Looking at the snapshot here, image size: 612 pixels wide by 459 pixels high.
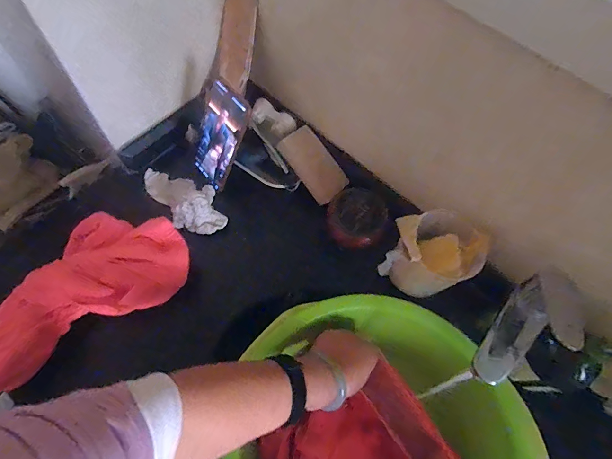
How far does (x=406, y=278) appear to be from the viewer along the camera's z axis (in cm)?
49.8

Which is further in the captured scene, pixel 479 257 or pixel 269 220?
pixel 269 220

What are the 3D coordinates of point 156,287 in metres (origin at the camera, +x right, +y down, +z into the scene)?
(-0.192, 0.075, 0.447)

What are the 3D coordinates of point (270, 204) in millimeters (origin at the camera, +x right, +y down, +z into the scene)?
(-56, -38, 547)

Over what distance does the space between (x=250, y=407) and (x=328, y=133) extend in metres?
0.392

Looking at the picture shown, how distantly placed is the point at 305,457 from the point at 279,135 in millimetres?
458

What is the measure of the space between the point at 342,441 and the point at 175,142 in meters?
0.516

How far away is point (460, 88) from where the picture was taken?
465 millimetres

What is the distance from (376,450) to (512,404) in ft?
0.610

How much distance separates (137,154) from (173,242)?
18.5 cm

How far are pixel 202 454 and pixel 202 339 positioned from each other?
191mm

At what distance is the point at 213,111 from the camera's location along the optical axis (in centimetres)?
50.4

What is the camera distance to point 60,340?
42.8 centimetres

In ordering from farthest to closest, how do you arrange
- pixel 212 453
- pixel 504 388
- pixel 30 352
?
pixel 504 388, pixel 30 352, pixel 212 453

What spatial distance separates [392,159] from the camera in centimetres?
52.0

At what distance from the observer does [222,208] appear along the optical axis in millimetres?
541

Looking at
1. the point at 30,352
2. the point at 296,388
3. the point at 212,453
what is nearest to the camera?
the point at 212,453

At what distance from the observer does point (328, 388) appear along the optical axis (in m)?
0.402

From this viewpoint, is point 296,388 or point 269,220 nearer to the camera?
point 296,388

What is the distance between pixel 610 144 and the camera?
0.430 m

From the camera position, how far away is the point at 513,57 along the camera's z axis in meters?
0.437

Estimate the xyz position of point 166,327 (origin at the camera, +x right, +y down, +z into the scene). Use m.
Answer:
(-0.190, 0.133, 0.475)

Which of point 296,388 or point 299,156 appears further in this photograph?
point 299,156
